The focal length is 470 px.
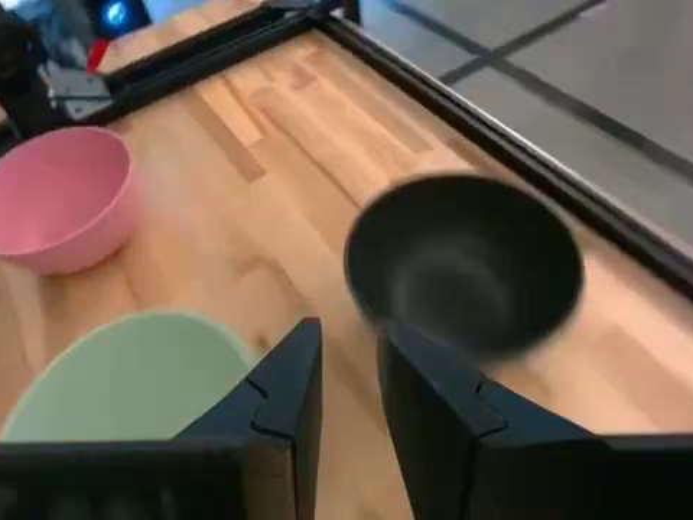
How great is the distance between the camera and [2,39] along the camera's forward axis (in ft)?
1.384

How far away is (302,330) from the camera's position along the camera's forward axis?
9.7cm

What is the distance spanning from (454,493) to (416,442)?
0.015 metres

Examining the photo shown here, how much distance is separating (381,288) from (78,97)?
1.422 ft

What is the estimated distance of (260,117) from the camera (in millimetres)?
529

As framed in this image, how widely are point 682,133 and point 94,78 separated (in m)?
1.825

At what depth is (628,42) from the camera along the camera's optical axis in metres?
1.978

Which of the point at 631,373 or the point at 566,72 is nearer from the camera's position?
the point at 631,373

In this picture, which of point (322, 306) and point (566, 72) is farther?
point (566, 72)

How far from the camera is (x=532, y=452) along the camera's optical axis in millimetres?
51

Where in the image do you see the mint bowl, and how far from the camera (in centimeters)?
[136,382], 26.1 centimeters

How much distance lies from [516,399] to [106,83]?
2.044 feet

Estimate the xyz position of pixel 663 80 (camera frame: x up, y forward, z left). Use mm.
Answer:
(673, 1817, -1182)

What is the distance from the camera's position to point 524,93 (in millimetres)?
1860

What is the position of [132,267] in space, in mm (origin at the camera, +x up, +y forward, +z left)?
(-7, 416, 197)

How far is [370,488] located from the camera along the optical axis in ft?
0.984

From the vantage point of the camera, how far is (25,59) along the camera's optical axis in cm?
45.1

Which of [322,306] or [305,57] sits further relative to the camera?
[305,57]
